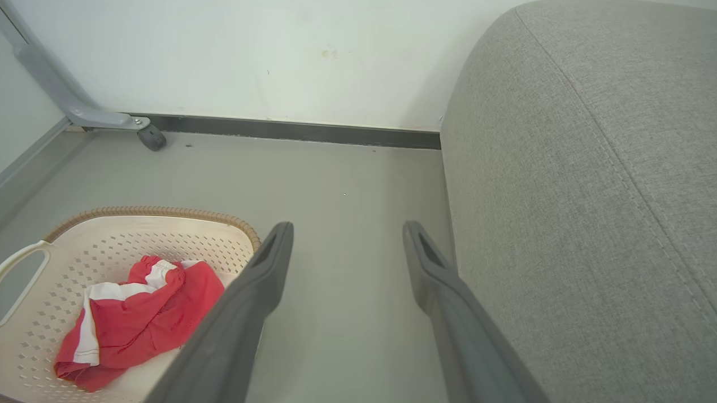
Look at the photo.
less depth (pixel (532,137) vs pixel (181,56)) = pixel (532,137)
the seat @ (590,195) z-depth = 17.8 centimeters
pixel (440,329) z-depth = 6.9 centimeters
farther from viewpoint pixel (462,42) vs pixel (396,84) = pixel (396,84)
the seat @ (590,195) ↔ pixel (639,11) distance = 27.9 centimeters
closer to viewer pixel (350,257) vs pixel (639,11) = pixel (639,11)
